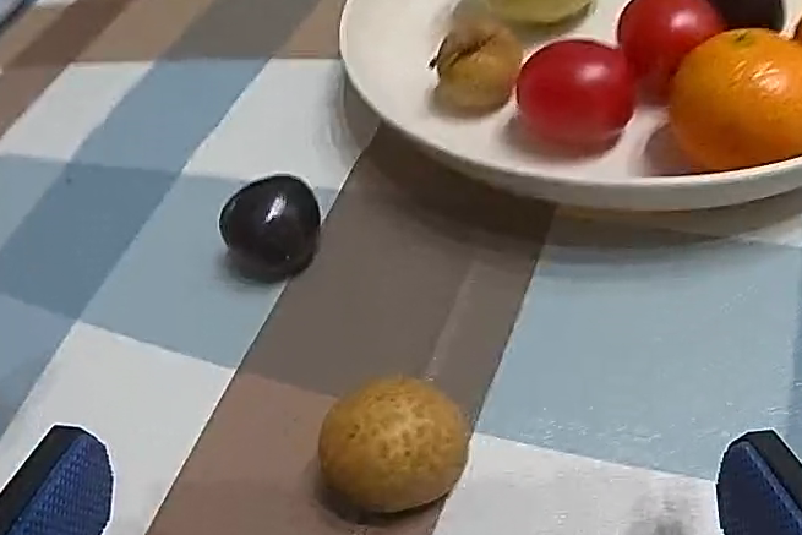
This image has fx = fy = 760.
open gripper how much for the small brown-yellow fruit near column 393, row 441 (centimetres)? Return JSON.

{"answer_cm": 3}

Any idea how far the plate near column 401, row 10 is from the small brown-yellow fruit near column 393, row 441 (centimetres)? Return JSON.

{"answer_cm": 17}

